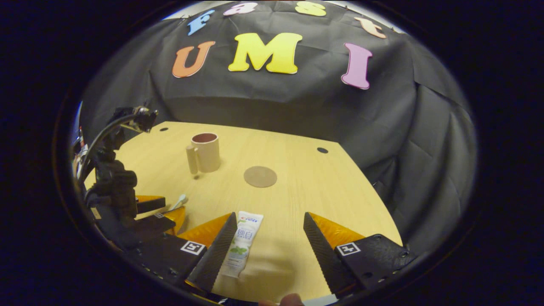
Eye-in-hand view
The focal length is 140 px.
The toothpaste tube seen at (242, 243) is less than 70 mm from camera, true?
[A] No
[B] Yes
[A] No

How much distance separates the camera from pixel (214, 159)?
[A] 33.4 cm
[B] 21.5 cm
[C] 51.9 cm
[A] 33.4 cm

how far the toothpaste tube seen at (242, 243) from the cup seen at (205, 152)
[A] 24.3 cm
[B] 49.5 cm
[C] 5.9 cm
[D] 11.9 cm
[A] 24.3 cm

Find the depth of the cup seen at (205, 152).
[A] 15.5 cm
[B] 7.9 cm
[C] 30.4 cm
[C] 30.4 cm

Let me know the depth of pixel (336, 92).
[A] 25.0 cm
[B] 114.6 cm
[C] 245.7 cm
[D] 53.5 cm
[D] 53.5 cm

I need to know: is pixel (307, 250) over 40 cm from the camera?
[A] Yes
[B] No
[B] No

